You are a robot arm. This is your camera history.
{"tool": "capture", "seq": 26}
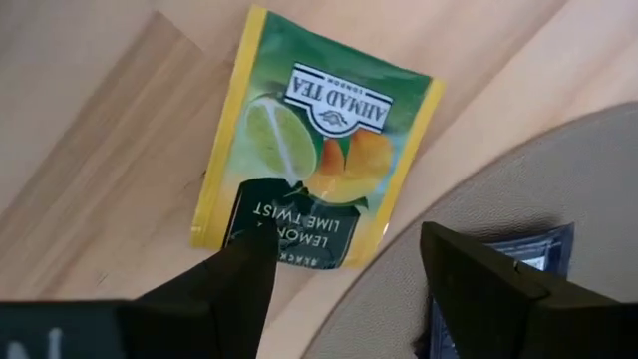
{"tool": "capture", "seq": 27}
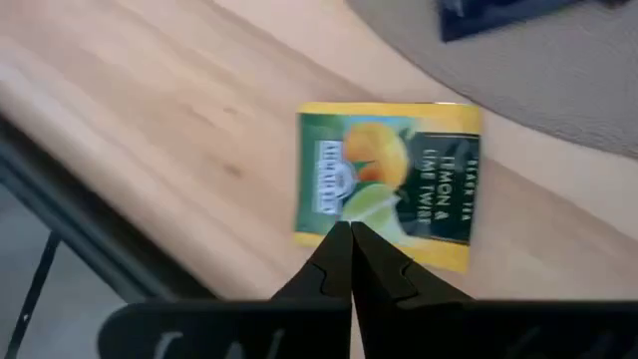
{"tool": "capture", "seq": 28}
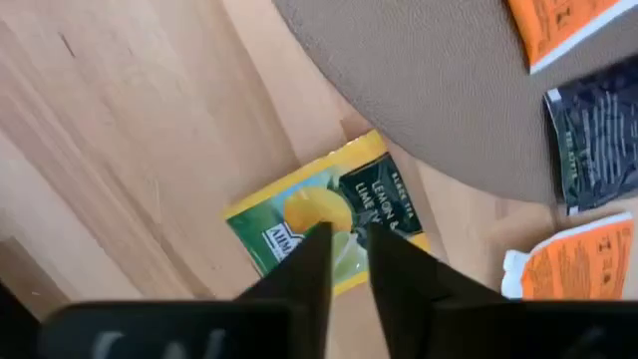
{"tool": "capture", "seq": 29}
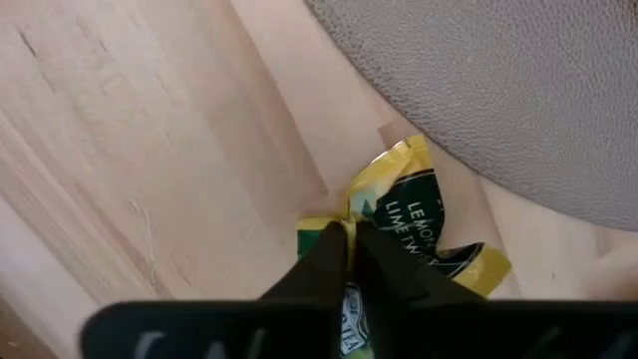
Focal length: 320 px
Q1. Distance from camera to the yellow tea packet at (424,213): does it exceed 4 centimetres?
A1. Yes.

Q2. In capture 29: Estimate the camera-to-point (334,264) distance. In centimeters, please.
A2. Roughly 7.3 centimetres.

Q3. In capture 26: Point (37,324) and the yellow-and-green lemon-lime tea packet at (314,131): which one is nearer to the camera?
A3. Point (37,324).

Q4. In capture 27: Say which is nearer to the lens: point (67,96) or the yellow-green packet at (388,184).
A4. The yellow-green packet at (388,184).

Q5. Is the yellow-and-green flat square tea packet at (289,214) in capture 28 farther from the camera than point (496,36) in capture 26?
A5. Yes.

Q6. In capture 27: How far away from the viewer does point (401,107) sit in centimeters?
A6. Roughly 13.1 centimetres.

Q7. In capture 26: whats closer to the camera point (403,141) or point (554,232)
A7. Point (403,141).

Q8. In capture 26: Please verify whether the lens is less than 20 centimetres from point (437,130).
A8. Yes.

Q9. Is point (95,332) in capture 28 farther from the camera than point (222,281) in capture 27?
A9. No.

